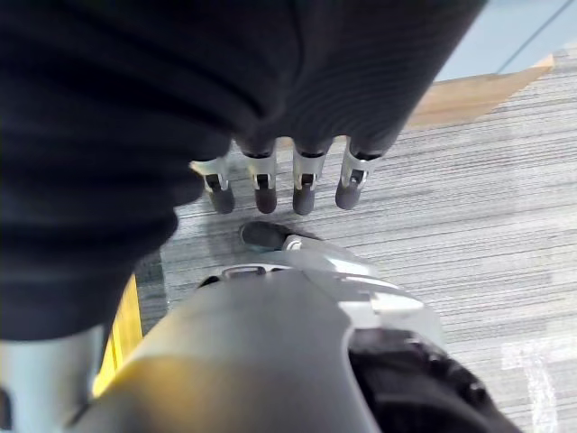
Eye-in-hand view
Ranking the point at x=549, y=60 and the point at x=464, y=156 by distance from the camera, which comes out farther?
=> point at x=464, y=156
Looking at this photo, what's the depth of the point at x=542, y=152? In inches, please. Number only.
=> 23.0
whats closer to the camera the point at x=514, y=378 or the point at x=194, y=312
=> point at x=194, y=312
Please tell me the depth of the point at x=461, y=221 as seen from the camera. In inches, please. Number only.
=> 23.4
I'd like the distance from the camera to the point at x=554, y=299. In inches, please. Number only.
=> 22.8
